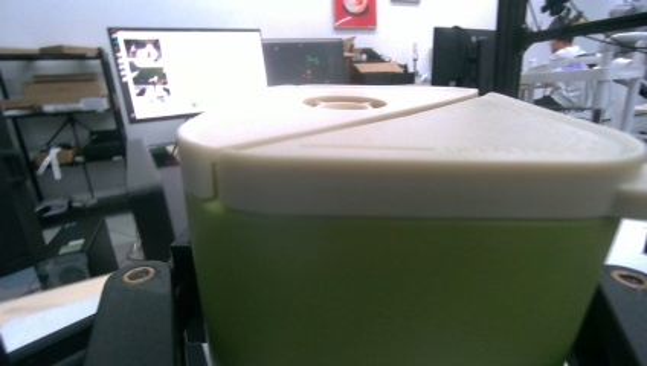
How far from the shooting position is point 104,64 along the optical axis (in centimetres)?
236.7

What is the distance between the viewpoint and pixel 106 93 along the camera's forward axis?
2.443 m

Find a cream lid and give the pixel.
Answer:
[428,160]

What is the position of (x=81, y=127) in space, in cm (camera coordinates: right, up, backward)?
(-190.9, 44.5, -259.1)

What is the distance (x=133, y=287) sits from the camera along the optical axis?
0.234 ft

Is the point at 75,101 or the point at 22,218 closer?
the point at 22,218

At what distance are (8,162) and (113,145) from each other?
2.475 ft

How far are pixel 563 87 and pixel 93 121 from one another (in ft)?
14.358

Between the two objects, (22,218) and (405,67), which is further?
(405,67)

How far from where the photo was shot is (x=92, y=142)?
2520 mm

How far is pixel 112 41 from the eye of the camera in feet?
4.110

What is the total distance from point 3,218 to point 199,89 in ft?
4.249

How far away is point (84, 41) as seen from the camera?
2416 mm

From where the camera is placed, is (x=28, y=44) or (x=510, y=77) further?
(x=28, y=44)

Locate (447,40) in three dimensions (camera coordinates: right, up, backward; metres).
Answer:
(0.689, 0.798, -1.835)

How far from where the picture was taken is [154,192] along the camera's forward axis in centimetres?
14.7

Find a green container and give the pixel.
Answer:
(395, 290)

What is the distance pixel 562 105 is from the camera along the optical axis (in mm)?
3293

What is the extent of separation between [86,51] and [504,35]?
2565mm
